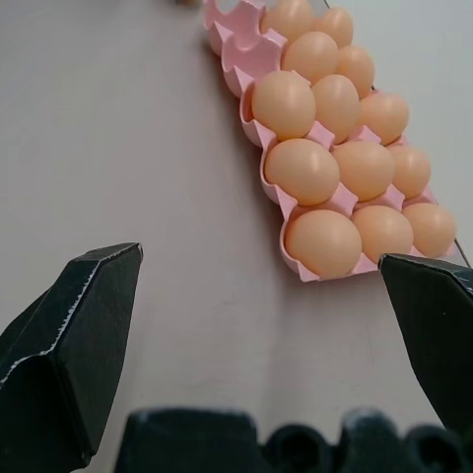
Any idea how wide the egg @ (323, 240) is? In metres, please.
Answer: Looks like 0.040m.
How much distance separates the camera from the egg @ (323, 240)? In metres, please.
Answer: Close to 0.207m.
